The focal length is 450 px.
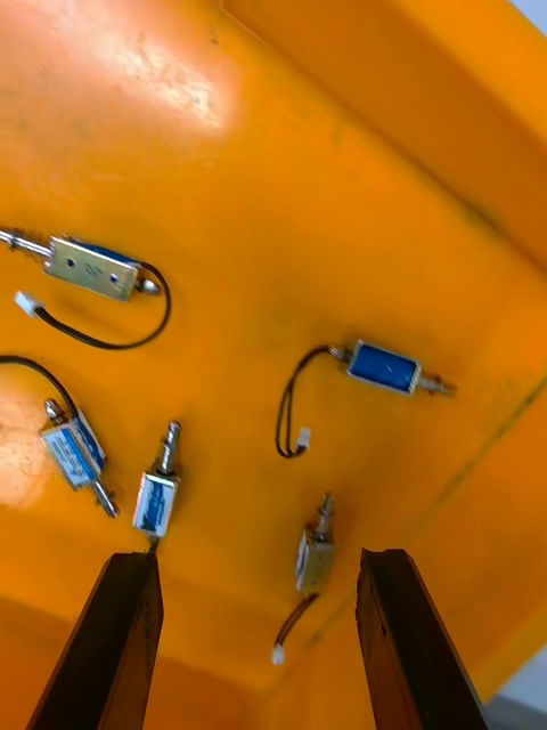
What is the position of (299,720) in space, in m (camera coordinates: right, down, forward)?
(0.019, 0.188, 0.227)

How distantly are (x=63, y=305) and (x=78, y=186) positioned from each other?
0.04 m

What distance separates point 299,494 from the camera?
0.21m

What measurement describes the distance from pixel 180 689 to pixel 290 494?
12.7cm

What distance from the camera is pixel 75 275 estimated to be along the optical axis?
15.7 cm

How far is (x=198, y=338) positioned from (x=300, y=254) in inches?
2.08

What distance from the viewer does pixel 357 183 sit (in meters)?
0.17

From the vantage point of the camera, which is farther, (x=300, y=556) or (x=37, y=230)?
(x=300, y=556)

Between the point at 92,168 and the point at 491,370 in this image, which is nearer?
the point at 92,168

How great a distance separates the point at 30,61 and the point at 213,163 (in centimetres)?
6.8

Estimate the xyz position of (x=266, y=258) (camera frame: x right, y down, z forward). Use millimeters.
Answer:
(1, -37, 176)

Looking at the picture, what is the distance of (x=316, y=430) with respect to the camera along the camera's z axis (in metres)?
0.20

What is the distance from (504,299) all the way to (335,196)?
8.6 centimetres

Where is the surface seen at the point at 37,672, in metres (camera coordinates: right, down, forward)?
(-0.104, 0.147, 0.204)

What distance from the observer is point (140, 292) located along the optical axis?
17.1cm

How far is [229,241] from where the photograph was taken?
17.3 cm

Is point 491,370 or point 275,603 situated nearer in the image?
point 491,370

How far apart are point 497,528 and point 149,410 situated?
158 millimetres

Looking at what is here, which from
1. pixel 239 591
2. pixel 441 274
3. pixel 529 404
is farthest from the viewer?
pixel 239 591

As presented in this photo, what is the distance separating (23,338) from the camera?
0.582 feet

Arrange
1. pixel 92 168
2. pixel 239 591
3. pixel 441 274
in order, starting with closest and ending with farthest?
pixel 92 168, pixel 441 274, pixel 239 591

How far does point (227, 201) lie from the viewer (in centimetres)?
16.8

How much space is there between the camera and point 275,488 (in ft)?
0.69
